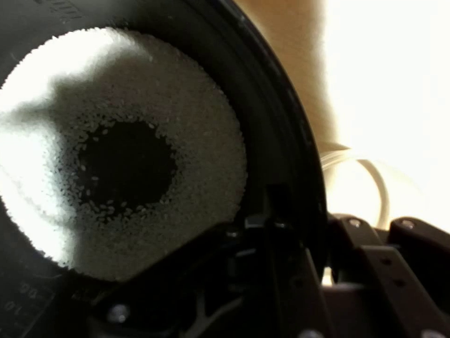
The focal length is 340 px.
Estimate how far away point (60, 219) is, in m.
0.227
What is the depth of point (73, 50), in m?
0.203
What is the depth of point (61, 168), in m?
0.223
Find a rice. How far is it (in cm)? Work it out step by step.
Location: (104, 78)
Edges: (5, 206), (217, 86)
Size in the image = √((217 - 5)² + (206 - 86)²) = 244 px
Physical size ≈ 15.7 cm
Distance = focal length × physical size / size in the image = 340 × 15.7 / 244 = 21.9 cm
